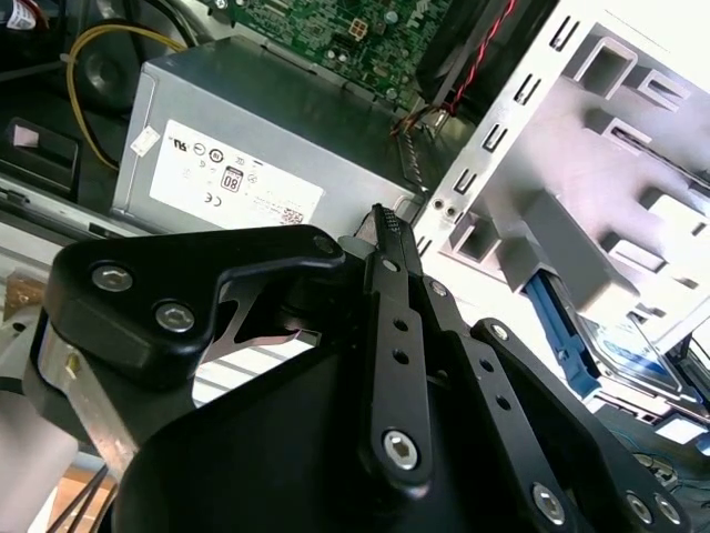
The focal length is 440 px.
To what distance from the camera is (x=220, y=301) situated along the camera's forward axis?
89 mm

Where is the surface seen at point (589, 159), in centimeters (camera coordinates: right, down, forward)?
(19.1, -8.4, 35.2)

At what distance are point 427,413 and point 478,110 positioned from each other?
0.152 meters

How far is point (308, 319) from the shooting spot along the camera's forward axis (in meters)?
0.112

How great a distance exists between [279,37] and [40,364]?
285mm

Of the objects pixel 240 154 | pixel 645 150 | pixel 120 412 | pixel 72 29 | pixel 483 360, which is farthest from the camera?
pixel 645 150

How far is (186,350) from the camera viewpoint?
7.0 centimetres

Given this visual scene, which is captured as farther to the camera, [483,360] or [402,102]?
[402,102]

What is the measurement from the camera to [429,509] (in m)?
0.063

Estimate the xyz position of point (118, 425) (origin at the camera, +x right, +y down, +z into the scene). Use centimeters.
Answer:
(-3.5, 2.4, 6.5)

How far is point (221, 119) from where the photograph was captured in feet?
0.647

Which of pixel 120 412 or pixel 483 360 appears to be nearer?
pixel 120 412

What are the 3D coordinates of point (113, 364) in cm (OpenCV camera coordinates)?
(-3.9, 1.6, 7.1)

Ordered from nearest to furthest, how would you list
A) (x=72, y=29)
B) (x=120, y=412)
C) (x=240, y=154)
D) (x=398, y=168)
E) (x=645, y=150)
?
(x=120, y=412), (x=240, y=154), (x=398, y=168), (x=72, y=29), (x=645, y=150)

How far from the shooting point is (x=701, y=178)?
350 mm

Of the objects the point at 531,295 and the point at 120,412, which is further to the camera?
the point at 531,295

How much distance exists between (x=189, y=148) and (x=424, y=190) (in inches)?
4.51

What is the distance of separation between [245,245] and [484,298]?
37.3cm

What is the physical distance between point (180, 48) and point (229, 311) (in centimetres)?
27.9

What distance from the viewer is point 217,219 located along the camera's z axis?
22.3cm

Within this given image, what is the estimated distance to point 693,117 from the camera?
33.0 cm

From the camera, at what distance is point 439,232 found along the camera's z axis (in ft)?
0.681

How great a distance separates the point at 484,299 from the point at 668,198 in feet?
0.576
